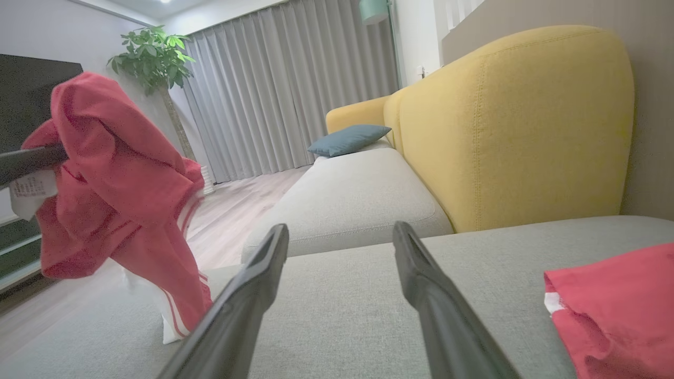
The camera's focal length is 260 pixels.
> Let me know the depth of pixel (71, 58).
Maybe 2206 millimeters.
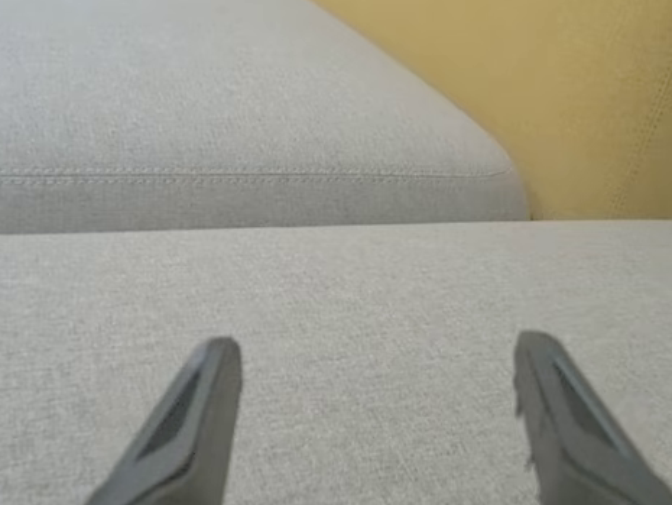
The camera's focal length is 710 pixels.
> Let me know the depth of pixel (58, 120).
Maybe 511 millimeters.
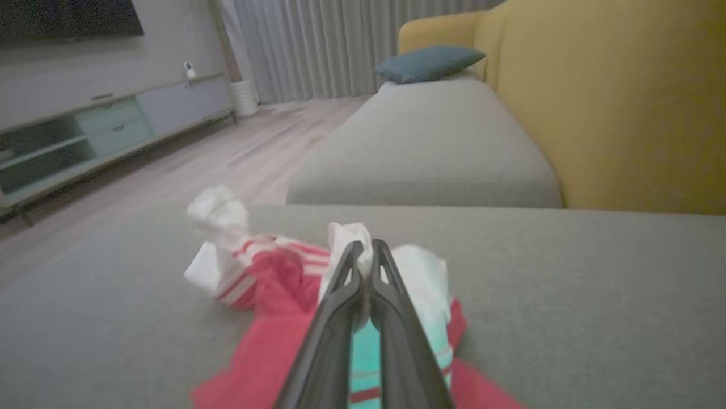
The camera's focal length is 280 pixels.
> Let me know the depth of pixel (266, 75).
Maybe 3660 millimeters.
